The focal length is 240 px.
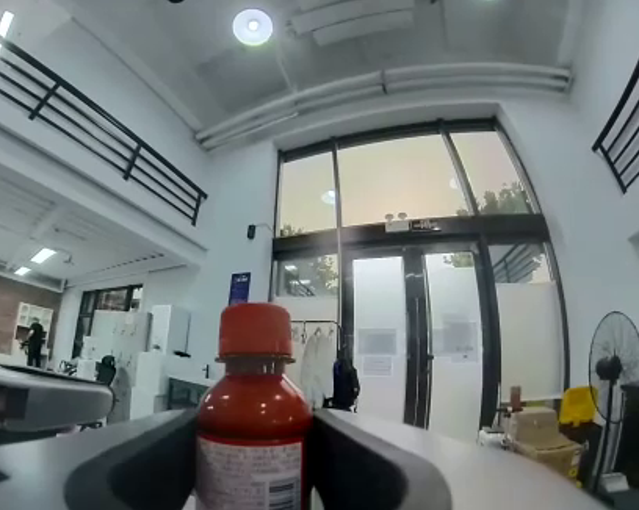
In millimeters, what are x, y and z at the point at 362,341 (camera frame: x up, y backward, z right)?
(-958, -2603, 512)

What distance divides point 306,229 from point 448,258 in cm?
183.2

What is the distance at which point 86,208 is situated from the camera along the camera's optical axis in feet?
5.420

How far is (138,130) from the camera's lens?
2.552 metres

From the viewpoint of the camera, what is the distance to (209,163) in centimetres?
407.2

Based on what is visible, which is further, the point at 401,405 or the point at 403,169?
the point at 403,169

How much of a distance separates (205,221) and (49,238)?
105.88 inches

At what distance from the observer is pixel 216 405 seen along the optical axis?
0.233 feet

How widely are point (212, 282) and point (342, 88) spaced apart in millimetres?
3468

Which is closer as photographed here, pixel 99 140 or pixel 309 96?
pixel 99 140

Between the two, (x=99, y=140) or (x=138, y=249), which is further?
(x=138, y=249)

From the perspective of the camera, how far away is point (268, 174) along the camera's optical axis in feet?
11.671

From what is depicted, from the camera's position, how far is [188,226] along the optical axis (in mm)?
2959

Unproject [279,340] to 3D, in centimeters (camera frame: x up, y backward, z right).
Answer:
(-3.3, -8.8, -1.5)

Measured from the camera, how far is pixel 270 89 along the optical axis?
397.6 centimetres

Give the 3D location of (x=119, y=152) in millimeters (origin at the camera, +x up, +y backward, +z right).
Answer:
(1409, -2204, -2351)

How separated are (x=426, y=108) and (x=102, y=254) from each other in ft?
19.135

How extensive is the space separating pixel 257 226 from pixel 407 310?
2184 millimetres

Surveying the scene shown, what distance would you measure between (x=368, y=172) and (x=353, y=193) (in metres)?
0.414

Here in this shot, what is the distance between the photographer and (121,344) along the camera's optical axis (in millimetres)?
2490

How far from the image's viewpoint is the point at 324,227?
3.292 meters
